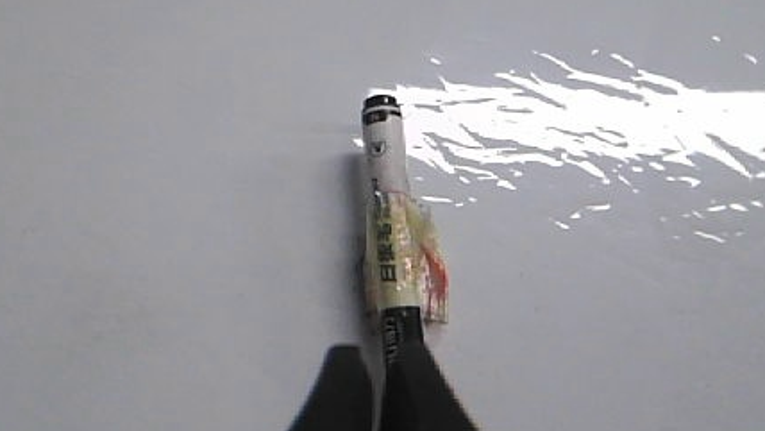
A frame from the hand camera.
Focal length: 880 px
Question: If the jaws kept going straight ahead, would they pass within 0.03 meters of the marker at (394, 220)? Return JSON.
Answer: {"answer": false}

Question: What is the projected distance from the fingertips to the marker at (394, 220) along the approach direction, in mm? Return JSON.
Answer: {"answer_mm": 183}

